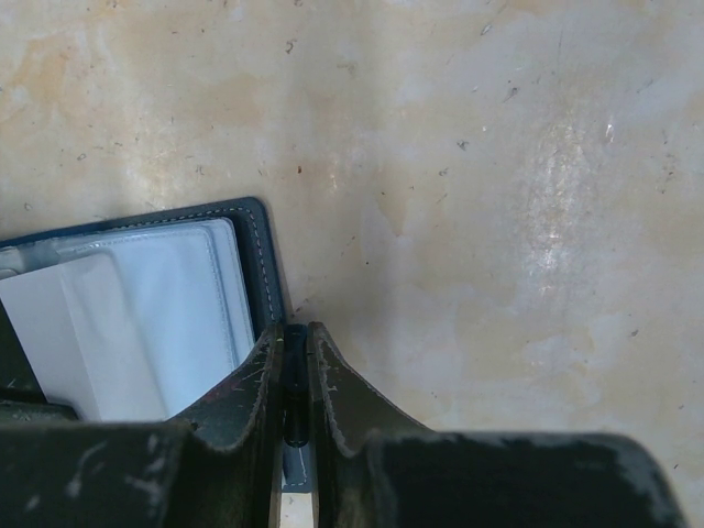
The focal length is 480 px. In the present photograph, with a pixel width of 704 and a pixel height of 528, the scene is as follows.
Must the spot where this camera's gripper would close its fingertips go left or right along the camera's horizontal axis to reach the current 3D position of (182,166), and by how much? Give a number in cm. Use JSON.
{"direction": "left", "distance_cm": 3.6}

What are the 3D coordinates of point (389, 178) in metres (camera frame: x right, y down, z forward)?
(0.010, -0.024, 0.137)

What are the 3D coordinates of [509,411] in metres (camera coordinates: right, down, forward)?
(0.048, 0.046, 0.151)

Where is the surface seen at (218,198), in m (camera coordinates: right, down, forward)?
(-0.042, -0.020, 0.145)

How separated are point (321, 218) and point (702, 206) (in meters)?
0.100

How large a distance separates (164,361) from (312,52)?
0.351ft

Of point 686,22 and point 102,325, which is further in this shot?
point 102,325

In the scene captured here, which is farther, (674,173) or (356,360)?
(356,360)

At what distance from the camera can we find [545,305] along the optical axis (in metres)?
0.141

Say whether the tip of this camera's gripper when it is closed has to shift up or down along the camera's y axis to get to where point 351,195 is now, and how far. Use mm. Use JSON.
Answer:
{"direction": "up", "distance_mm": 42}

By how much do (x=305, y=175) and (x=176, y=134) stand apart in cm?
4.2

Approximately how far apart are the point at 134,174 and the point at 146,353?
0.059 metres

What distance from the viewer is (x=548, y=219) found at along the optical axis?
13.5cm

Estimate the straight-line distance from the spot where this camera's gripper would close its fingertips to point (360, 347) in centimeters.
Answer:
2.0

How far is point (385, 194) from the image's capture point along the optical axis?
138 mm

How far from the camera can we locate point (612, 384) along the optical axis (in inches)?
5.69

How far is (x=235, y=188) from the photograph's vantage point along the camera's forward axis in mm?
143

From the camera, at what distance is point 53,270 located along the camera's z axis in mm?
148

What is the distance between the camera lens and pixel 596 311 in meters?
0.140

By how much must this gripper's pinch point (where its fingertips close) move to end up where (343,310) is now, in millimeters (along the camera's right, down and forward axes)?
(14, -7, 1)

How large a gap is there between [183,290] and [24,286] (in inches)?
2.19

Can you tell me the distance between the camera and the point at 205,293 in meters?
0.145

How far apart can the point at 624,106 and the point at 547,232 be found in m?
0.036

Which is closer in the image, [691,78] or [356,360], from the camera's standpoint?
[691,78]

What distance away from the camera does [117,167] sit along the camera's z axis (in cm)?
14.6
